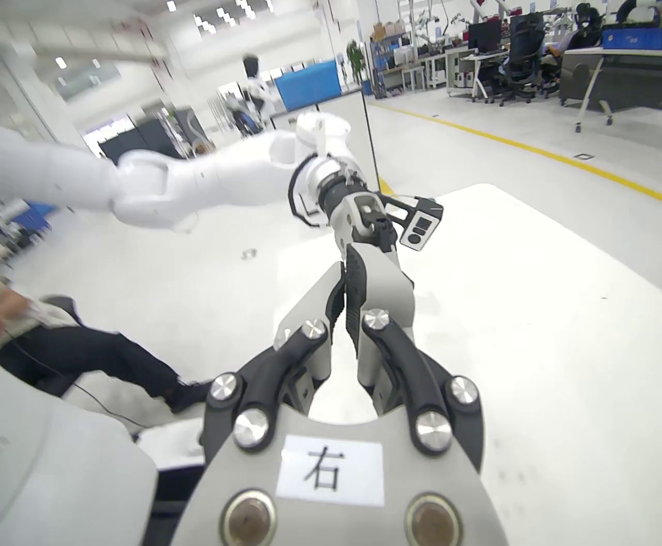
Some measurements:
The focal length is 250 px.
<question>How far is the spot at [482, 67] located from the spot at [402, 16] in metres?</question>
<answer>2.45 metres.</answer>
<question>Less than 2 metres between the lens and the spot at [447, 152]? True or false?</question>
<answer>False.</answer>
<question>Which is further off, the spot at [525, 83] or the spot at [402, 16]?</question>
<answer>The spot at [402, 16].</answer>
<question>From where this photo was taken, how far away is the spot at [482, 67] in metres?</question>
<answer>3.89 metres.</answer>
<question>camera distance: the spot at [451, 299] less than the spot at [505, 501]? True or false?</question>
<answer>False.</answer>
